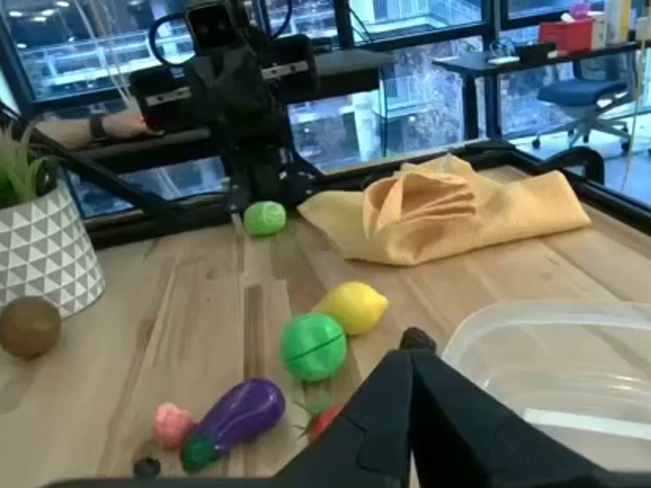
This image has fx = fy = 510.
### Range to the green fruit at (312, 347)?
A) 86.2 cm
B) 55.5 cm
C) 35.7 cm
C) 35.7 cm

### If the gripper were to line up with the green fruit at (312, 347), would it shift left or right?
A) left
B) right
A) left

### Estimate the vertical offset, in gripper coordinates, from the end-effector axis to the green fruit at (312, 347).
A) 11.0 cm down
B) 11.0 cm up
A) 11.0 cm down

